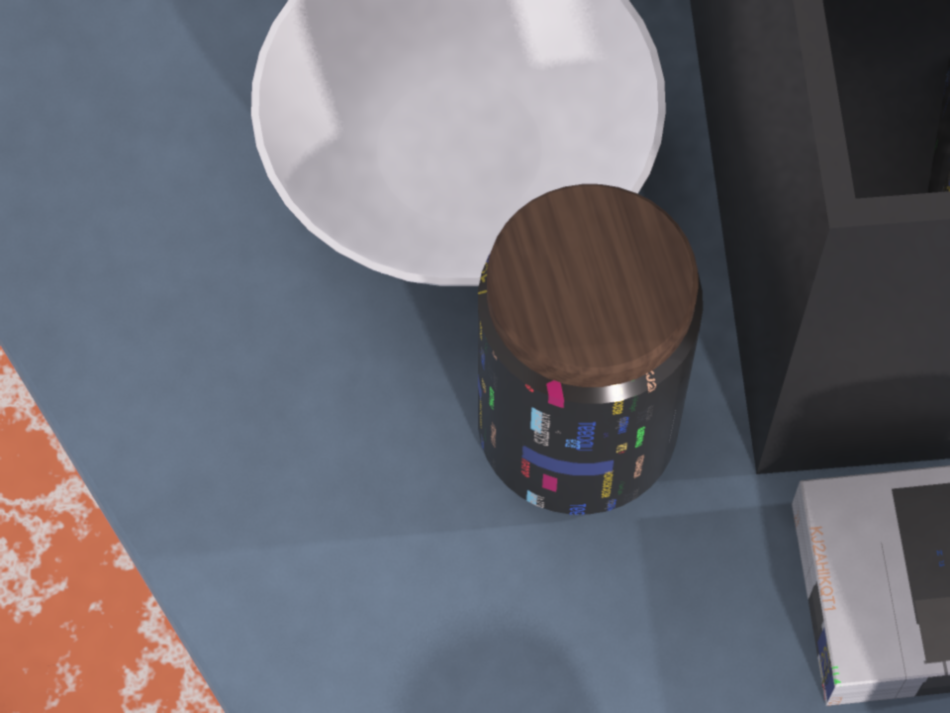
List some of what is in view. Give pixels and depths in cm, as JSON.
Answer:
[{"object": "bowl", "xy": [449, 120], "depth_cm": 102.8}]

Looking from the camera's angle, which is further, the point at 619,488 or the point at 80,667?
the point at 80,667

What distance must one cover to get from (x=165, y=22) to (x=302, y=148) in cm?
9.9

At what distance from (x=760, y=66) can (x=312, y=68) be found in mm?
221

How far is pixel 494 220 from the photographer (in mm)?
1009

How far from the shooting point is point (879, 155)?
102.2 centimetres

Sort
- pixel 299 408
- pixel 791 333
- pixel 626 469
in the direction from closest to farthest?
1. pixel 791 333
2. pixel 626 469
3. pixel 299 408

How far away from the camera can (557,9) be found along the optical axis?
3.362ft

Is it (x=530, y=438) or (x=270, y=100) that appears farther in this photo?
(x=270, y=100)

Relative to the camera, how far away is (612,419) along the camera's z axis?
866mm

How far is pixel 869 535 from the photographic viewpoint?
92.8cm

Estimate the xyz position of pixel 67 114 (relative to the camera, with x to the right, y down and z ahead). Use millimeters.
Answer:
(-174, -103, 1034)

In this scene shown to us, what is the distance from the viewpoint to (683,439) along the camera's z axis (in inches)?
38.37

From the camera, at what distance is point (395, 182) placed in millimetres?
1016

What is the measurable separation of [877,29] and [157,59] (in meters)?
0.311

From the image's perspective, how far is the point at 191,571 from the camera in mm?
953

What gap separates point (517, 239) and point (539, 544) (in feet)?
0.510

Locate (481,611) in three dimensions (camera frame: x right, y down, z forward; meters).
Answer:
(0.003, 0.099, 0.946)
